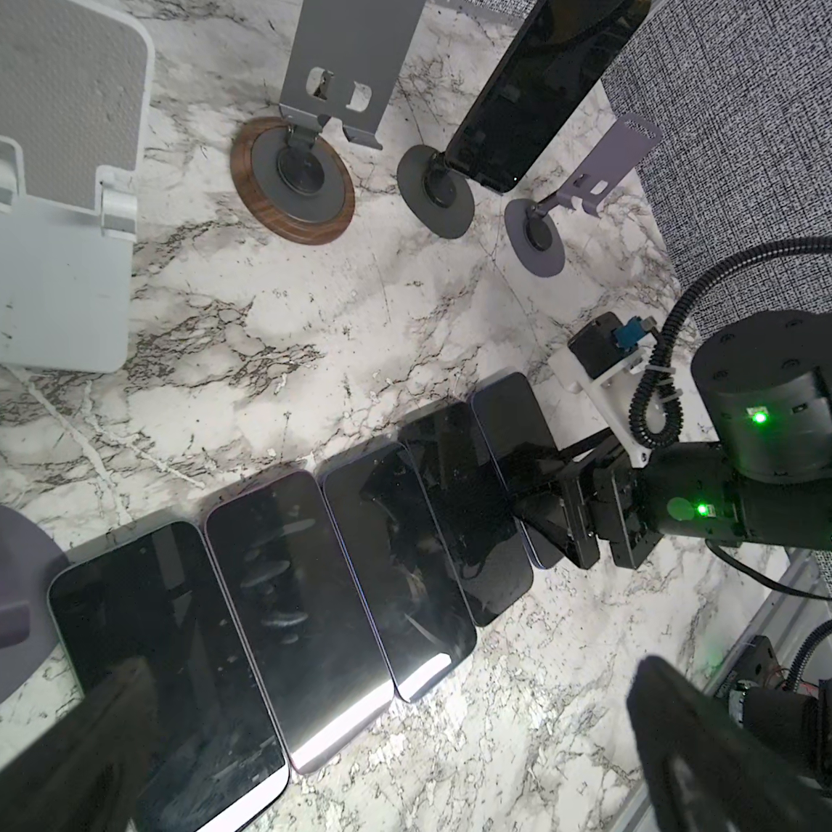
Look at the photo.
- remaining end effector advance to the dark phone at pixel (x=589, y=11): 32 cm
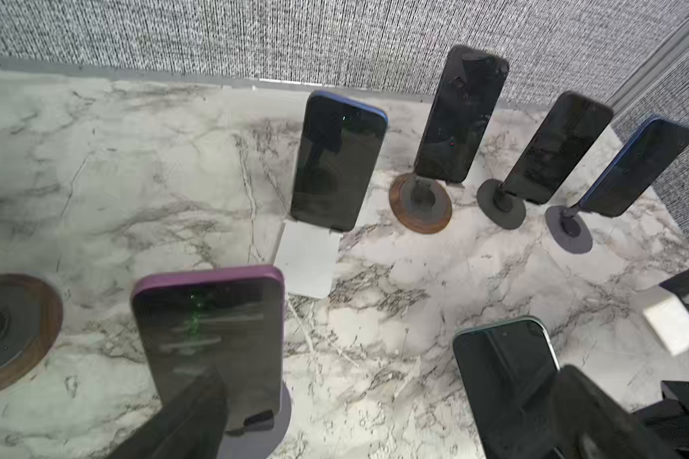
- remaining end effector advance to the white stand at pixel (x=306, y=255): 25 cm
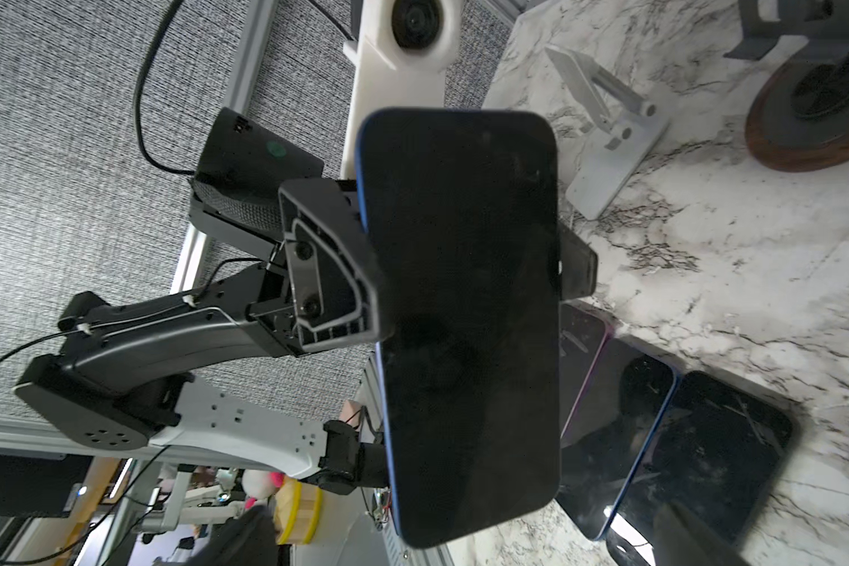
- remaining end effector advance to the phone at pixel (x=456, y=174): 7 cm
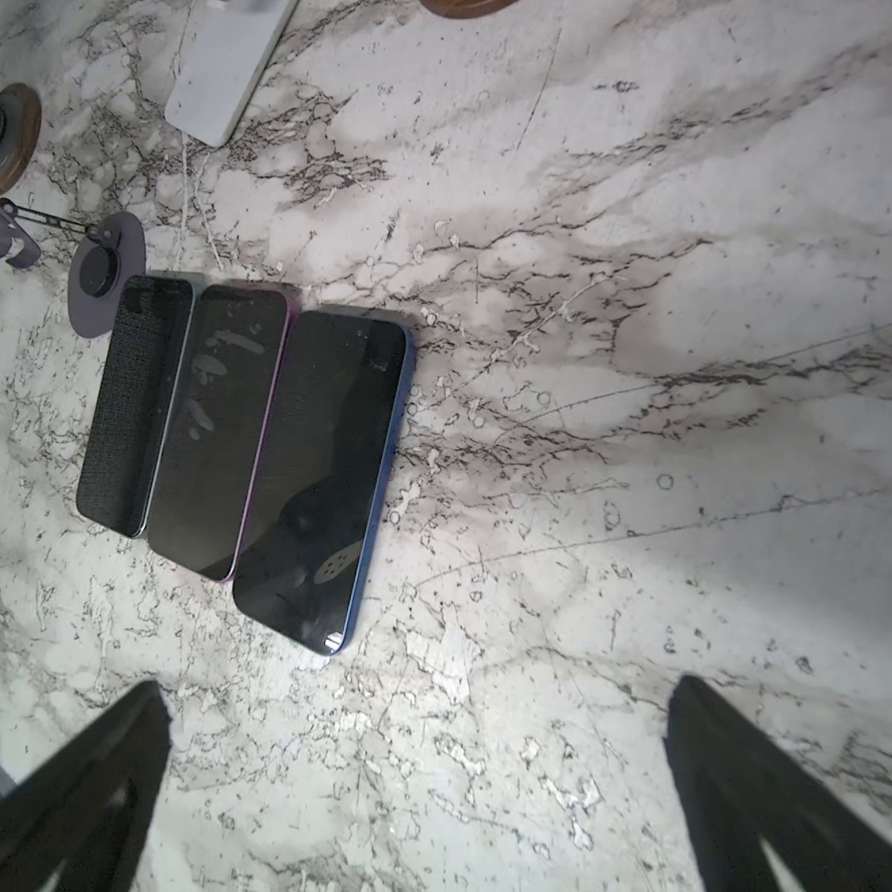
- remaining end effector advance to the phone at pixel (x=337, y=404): 16 cm
